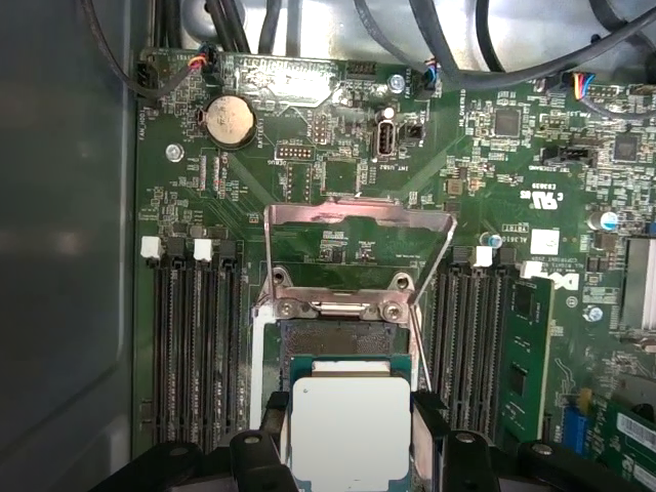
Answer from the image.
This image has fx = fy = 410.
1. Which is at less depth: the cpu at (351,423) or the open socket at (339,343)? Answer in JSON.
{"estimate": "cpu"}
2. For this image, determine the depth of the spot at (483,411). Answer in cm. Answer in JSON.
{"estimate_cm": 18.9}
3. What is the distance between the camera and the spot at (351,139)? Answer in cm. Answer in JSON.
{"estimate_cm": 18.0}
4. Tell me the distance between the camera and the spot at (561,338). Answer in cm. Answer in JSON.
{"estimate_cm": 19.2}
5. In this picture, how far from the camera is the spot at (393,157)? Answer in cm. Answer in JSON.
{"estimate_cm": 18.2}
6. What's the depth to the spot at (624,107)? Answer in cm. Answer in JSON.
{"estimate_cm": 18.6}
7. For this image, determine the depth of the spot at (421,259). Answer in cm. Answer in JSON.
{"estimate_cm": 18.6}
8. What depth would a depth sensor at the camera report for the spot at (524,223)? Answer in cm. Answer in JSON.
{"estimate_cm": 18.7}
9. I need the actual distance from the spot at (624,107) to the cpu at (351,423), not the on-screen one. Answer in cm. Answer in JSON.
{"estimate_cm": 18.7}
